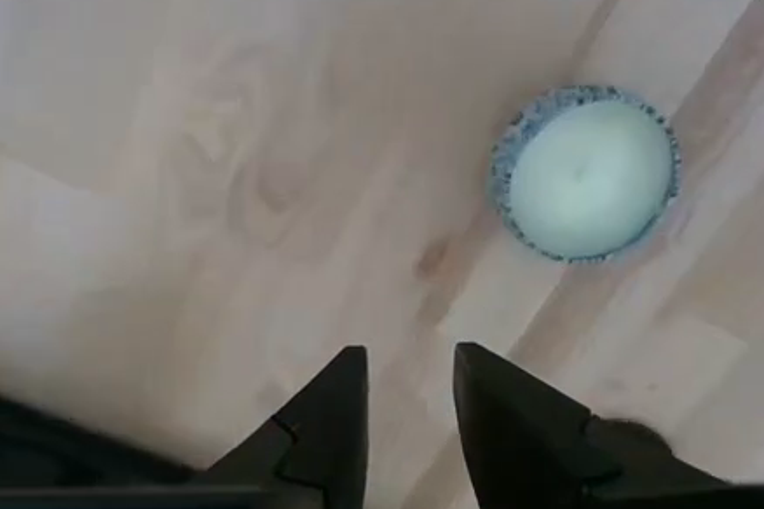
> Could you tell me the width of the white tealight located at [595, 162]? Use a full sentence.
For the white tealight located at [595, 162], the width is 59 millimetres.
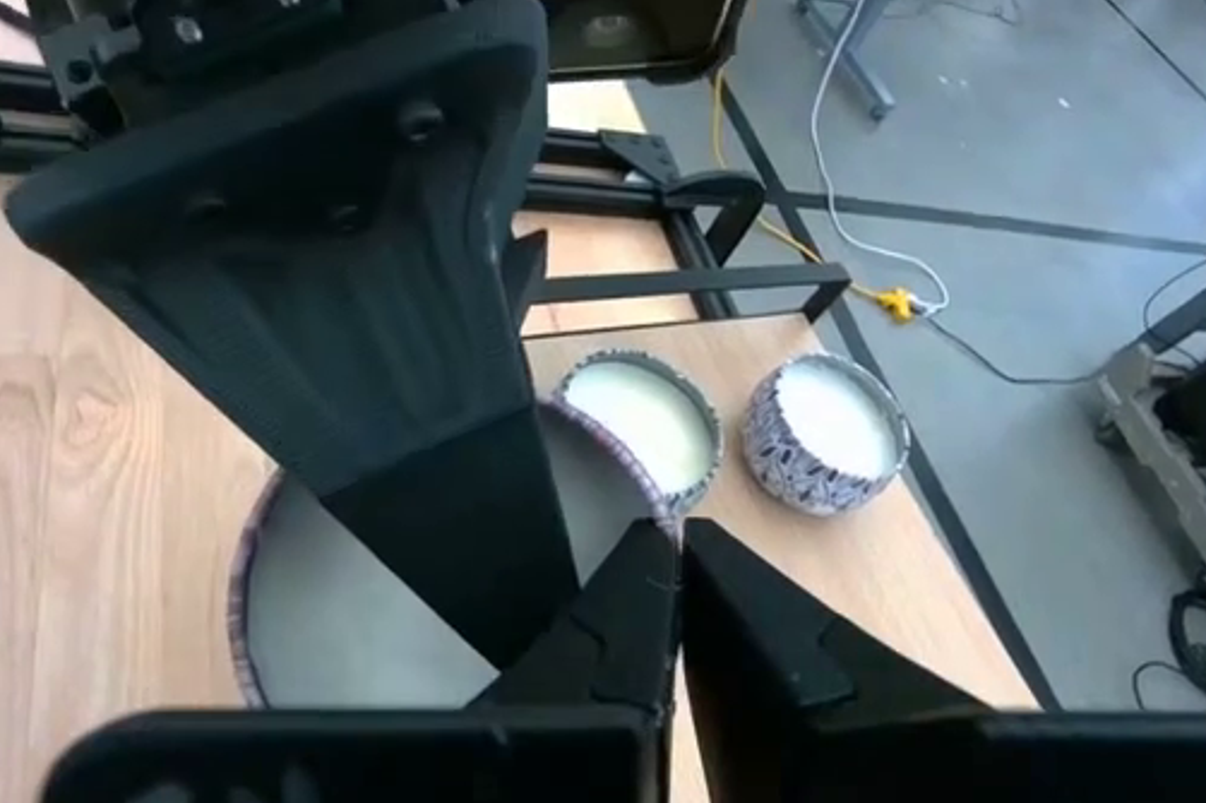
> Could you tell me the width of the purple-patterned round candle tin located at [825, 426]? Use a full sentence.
For the purple-patterned round candle tin located at [825, 426], the width is 59 millimetres.
